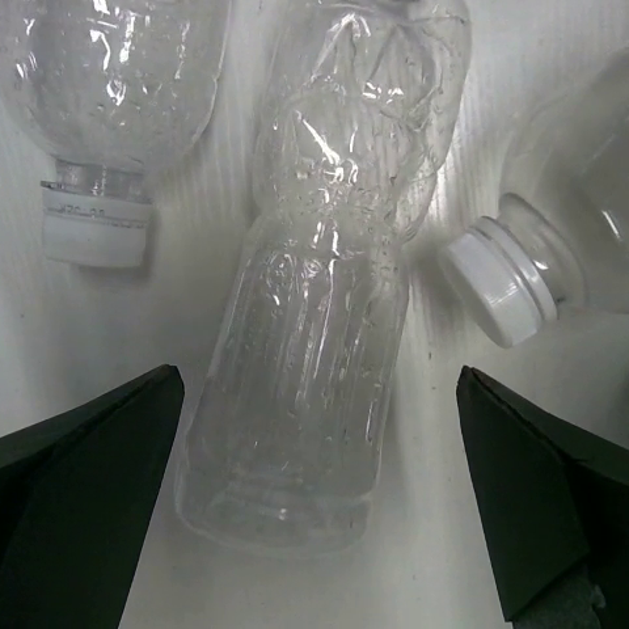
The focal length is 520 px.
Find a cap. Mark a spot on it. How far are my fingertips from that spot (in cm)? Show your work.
Where the fingertips would meet: pixel (318, 379), depth ≈ 14.9 cm
Cap: pixel (503, 291), depth ≈ 15.1 cm
Ahead = object depth − fingertip depth = 15.1 − 14.9 = 0.2 cm
Right of the fingertips ≈ 5.5 cm
Down from the fingertips ≈ -2.6 cm
Total distance = √(ahead² + right² + down²) = √(0.2² + 5.5² + (-2.6)²) = 6.1 cm
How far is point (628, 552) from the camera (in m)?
0.063
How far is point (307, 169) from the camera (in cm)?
19.1
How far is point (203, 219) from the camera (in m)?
0.197
